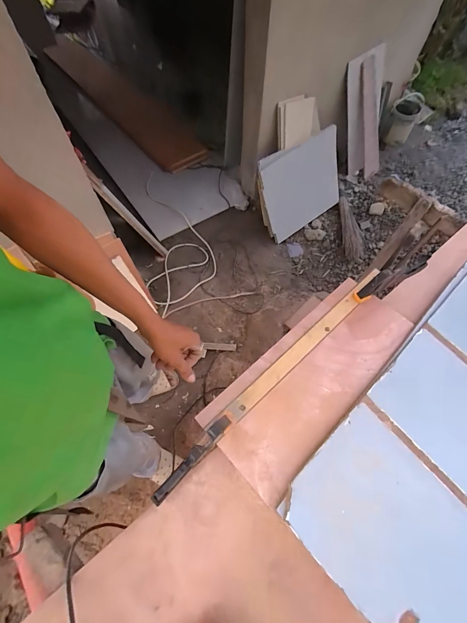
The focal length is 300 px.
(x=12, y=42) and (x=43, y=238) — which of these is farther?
(x=12, y=42)

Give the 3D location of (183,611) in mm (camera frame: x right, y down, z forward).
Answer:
(-85, 509, 507)

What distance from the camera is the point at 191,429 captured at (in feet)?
3.92

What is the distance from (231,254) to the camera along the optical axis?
62.83 inches

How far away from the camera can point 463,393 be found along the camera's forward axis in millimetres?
628

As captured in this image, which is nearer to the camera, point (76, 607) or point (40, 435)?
point (40, 435)

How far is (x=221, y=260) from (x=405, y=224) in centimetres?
85.7

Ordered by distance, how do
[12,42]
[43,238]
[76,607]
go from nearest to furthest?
1. [43,238]
2. [76,607]
3. [12,42]

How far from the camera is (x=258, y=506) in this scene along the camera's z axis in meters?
0.57

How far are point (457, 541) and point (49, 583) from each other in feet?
2.36

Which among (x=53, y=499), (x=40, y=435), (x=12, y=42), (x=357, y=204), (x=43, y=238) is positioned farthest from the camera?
(x=357, y=204)

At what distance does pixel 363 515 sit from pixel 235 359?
857 millimetres

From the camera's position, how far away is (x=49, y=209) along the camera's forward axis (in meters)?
0.35

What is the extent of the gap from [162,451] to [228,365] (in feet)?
1.42

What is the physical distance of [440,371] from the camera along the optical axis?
2.122ft

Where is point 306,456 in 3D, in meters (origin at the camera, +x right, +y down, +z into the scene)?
(0.145, 0.290, 0.596)

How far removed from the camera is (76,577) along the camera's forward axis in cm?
51.8

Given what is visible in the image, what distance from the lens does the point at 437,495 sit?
21.48 inches

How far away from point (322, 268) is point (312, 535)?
1.26 meters

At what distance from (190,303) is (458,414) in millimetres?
1081

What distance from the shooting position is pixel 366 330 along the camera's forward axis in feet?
2.40

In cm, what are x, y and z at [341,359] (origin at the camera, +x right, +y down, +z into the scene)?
(25.2, 11.2, 69.7)

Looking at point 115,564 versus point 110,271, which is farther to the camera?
point 115,564
